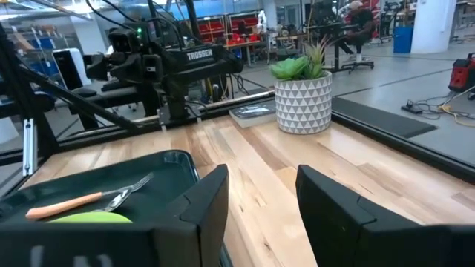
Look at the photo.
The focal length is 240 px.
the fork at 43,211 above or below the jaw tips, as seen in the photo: below
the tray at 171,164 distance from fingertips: 439mm
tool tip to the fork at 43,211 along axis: 218mm
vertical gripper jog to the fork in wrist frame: 195mm down
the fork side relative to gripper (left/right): left
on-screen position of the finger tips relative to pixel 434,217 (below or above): above
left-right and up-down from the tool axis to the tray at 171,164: 157mm left, then 186mm down
